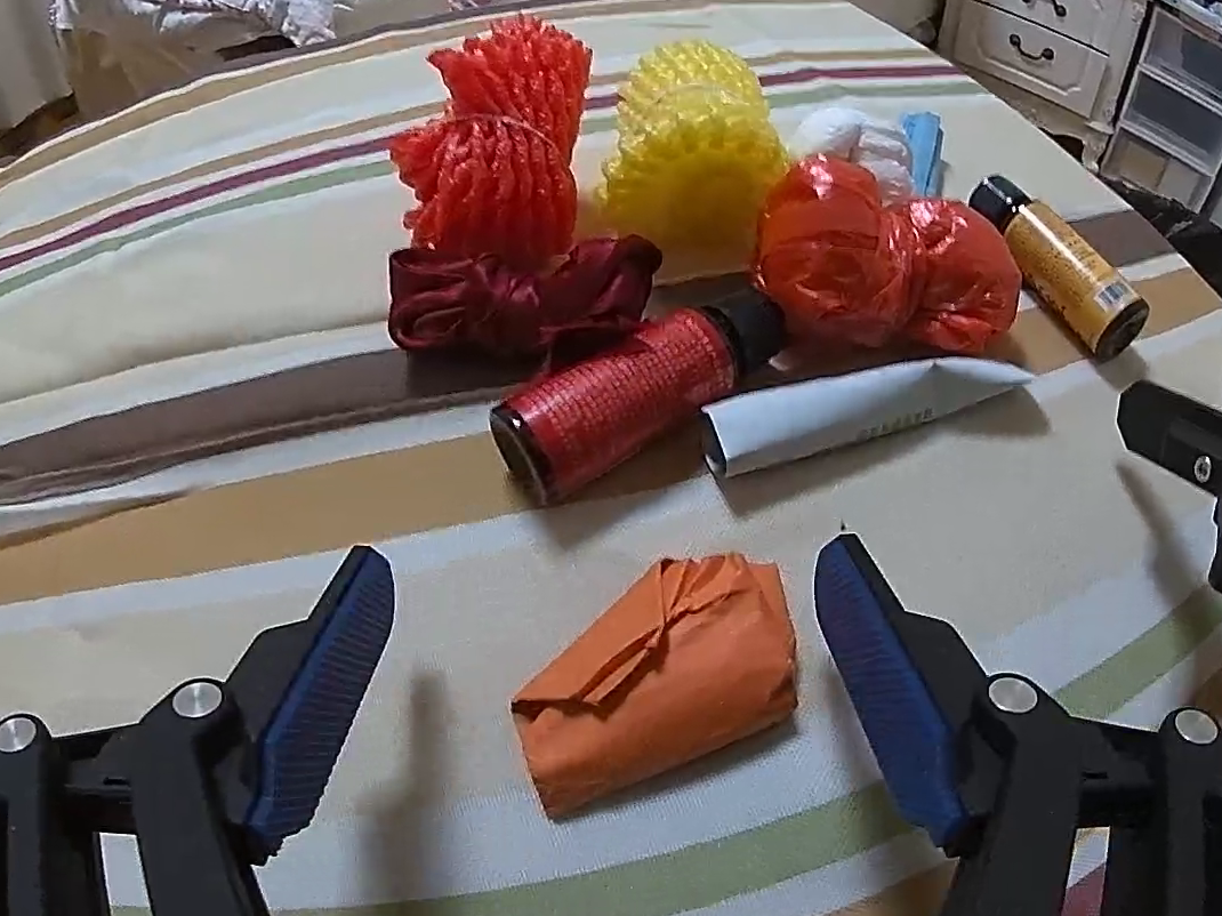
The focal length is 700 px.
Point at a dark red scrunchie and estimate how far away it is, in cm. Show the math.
Position in the image: (514, 299)
Edges: (390, 308), (650, 294)
Size in the image = sqrt((650 - 390)^2 + (308 - 294)^2) = 260 px
Physical size: about 6.5 cm
Depth = focal length * physical size / size in the image = 700 * 6.5 / 260 = 17.5 cm
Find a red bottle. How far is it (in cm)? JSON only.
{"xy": [628, 385], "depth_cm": 14.5}
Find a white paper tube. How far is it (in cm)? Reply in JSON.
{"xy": [845, 414], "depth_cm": 15.0}
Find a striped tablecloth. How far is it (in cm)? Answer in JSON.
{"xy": [23, 524], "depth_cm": 14.0}
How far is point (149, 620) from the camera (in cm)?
12.7
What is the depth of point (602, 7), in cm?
35.9
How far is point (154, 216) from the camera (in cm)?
23.6
